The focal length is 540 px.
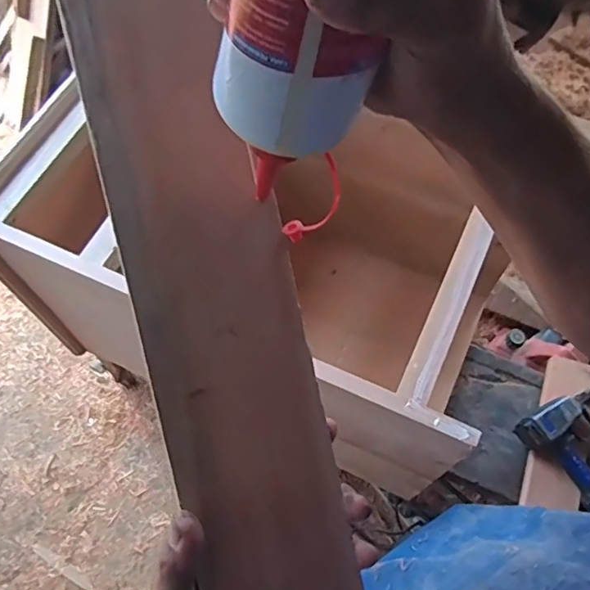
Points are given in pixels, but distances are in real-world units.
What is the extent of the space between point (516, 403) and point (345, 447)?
15.83 inches

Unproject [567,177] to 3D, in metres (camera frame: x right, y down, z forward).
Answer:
(0.132, -0.056, 0.268)

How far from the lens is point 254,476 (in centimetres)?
29.1

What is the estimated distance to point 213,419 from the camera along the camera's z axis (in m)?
0.287

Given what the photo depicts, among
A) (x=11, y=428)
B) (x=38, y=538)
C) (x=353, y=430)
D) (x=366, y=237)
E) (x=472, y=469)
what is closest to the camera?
(x=353, y=430)

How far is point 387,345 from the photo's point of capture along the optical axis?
41.72 inches

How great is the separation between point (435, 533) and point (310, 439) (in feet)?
1.047

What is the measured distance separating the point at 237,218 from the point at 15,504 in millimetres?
1441

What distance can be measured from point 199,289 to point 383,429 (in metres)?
0.426

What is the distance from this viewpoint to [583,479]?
897 mm

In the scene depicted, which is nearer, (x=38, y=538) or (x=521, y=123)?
(x=521, y=123)

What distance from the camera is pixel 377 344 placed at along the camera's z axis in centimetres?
105.9

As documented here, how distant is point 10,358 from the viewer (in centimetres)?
158.1

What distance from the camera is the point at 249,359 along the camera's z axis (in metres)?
0.300

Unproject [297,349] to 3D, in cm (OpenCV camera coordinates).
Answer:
(0.1, 3.2, 30.7)

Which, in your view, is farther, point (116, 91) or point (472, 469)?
point (472, 469)

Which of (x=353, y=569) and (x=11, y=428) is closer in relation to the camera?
(x=353, y=569)

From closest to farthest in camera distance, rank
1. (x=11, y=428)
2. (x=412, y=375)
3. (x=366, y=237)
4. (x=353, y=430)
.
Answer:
1. (x=412, y=375)
2. (x=353, y=430)
3. (x=366, y=237)
4. (x=11, y=428)

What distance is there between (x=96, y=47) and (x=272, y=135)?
133mm

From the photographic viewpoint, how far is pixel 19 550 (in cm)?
133.4

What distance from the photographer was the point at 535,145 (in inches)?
10.16

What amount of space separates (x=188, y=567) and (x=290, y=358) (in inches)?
4.85

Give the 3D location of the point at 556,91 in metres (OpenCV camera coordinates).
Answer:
(0.733, -0.562, 1.573)
